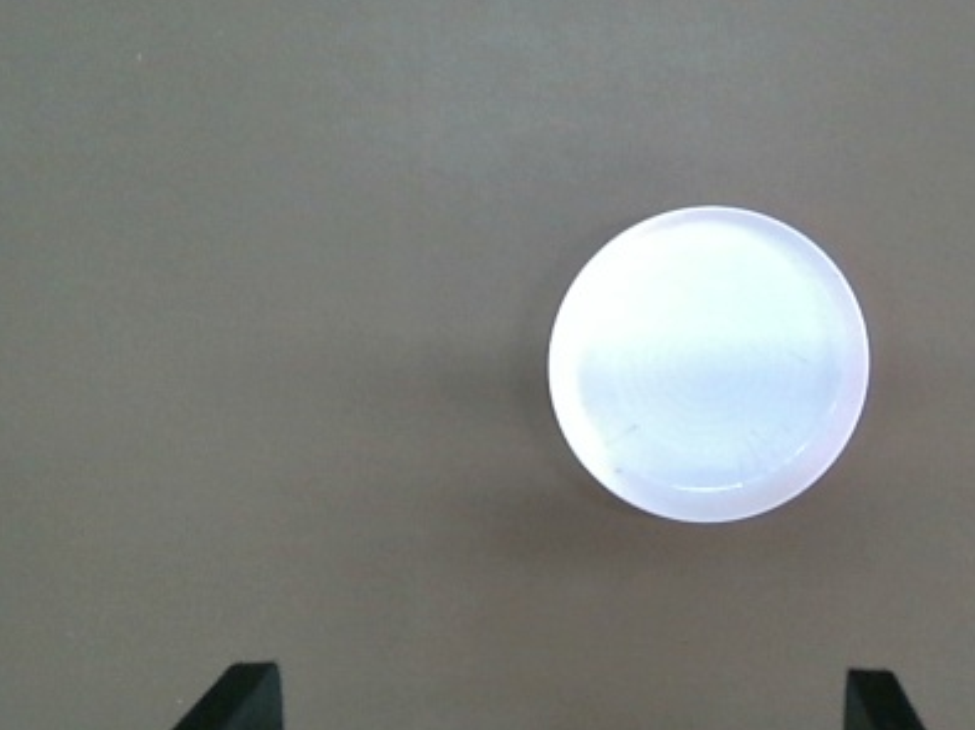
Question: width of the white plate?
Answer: 0.183 meters

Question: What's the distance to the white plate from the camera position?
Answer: 0.569 meters

